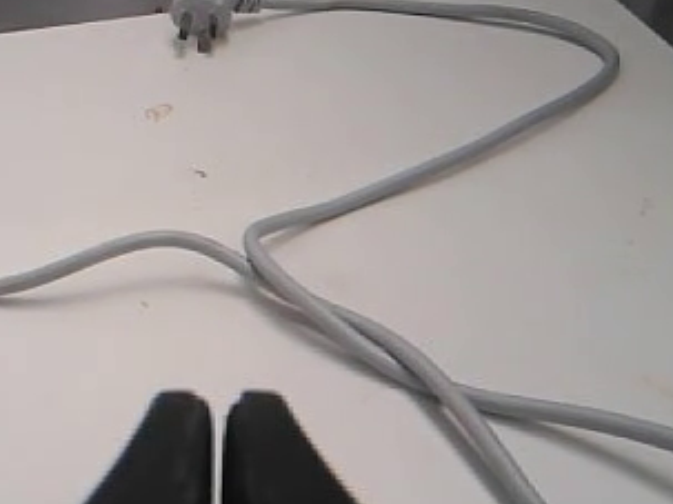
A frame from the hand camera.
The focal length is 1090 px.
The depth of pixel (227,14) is 63.1 centimetres.
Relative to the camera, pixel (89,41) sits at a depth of 63.5 centimetres.
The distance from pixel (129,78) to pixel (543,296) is 27.4 centimetres.
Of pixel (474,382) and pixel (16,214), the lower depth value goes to pixel (474,382).
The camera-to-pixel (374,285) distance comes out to 43.9 centimetres.
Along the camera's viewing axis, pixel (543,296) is 43.3 centimetres out.
